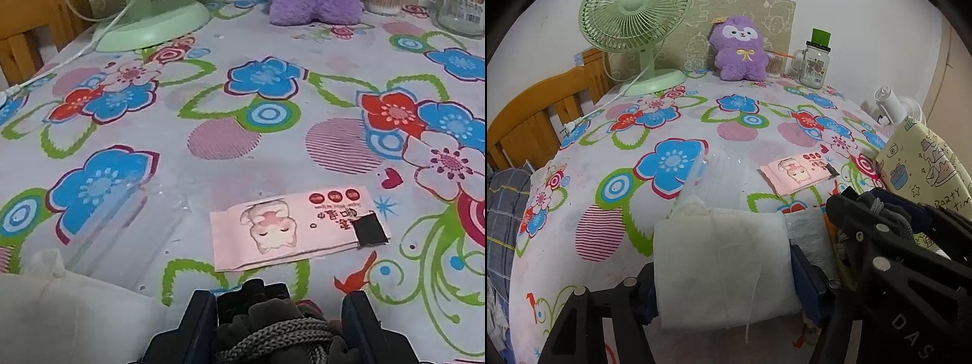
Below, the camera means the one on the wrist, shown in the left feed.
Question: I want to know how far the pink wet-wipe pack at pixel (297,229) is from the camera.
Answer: 19.2 cm

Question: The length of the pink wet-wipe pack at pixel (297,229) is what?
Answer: 9.0 cm

